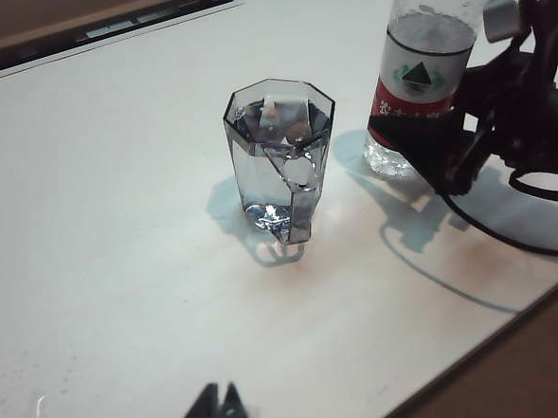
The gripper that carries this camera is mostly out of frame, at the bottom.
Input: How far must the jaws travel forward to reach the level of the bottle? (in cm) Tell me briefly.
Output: 27.1 centimetres more.
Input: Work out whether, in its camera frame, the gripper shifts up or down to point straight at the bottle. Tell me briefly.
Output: Go up.
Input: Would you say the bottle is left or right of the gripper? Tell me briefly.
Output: That's right.
